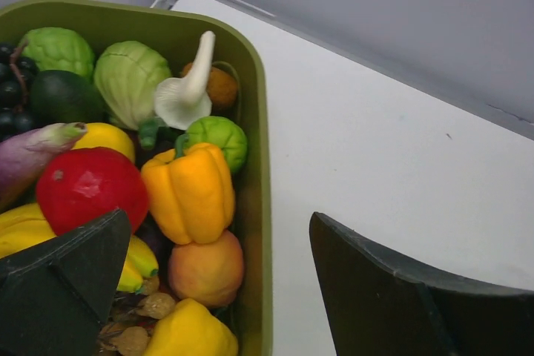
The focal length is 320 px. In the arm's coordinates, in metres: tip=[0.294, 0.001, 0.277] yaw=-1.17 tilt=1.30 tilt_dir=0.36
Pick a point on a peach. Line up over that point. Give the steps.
Peach: pixel (206, 271)
Going straight down, the gripper lands at: (202, 265)
Error right in the picture ≈ 0.005 m
Error up in the picture ≈ -0.004 m
Picture right, in the arm's axes = (cos(yaw), sin(yaw)) = (cos(-1.17), sin(-1.17)) = (0.390, -0.921)
Picture up, in the arm's axes = (-sin(yaw), cos(yaw)) = (0.921, 0.390)
Move = error right · picture right + error up · picture up = 0.005 · (0.390, -0.921) + (-0.004) · (0.921, 0.390) = (-0.002, -0.006) m
Goal = tip + move = (0.294, 0.001) + (-0.002, -0.006) = (0.292, -0.005) m
Distance to move = √((-0.002)² + (-0.006)²) = 0.006 m
Already lined up (within 0.02 m)? 0.006 < 0.02, so yes
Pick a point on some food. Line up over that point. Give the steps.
Food: pixel (132, 185)
Going straight down, the gripper lands at: (202, 265)
Error right in the picture ≈ -0.053 m
Error up in the picture ≈ 0.042 m
Picture right, in the arm's axes = (cos(yaw), sin(yaw)) = (cos(-1.17), sin(-1.17)) = (0.390, -0.921)
Picture up, in the arm's axes = (-sin(yaw), cos(yaw)) = (0.921, 0.390)
Move = error right · picture right + error up · picture up = -0.053 · (0.390, -0.921) + 0.042 · (0.921, 0.390) = (0.018, 0.065) m
Goal = tip + move = (0.294, 0.001) + (0.018, 0.065) = (0.312, 0.066) m
Distance to move = √(0.018² + 0.065²) = 0.067 m
Already lined up (within 0.02 m)? 0.067 ≥ 0.02, so no
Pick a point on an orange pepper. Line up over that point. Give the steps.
Orange pepper: pixel (192, 189)
Going straight down, the gripper lands at: (202, 265)
Error right in the picture ≈ -0.011 m
Error up in the picture ≈ 0.048 m
Picture right, in the arm's axes = (cos(yaw), sin(yaw)) = (cos(-1.17), sin(-1.17)) = (0.390, -0.921)
Picture up, in the arm's axes = (-sin(yaw), cos(yaw)) = (0.921, 0.390)
Move = error right · picture right + error up · picture up = -0.011 · (0.390, -0.921) + 0.048 · (0.921, 0.390) = (0.040, 0.029) m
Goal = tip + move = (0.294, 0.001) + (0.040, 0.029) = (0.334, 0.030) m
Distance to move = √(0.040² + 0.029²) = 0.049 m
Already lined up (within 0.02 m)? 0.049 ≥ 0.02, so no
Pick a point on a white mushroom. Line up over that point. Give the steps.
White mushroom: pixel (188, 93)
Going straight down, the gripper lands at: (202, 265)
Error right in the picture ≈ -0.020 m
Error up in the picture ≈ 0.162 m
Picture right, in the arm's axes = (cos(yaw), sin(yaw)) = (cos(-1.17), sin(-1.17)) = (0.390, -0.921)
Picture up, in the arm's axes = (-sin(yaw), cos(yaw)) = (0.921, 0.390)
Move = error right · picture right + error up · picture up = -0.020 · (0.390, -0.921) + 0.162 · (0.921, 0.390) = (0.141, 0.082) m
Goal = tip + move = (0.294, 0.001) + (0.141, 0.082) = (0.435, 0.083) m
Distance to move = √(0.141² + 0.082²) = 0.163 m
Already lined up (within 0.02 m)? 0.163 ≥ 0.02, so no
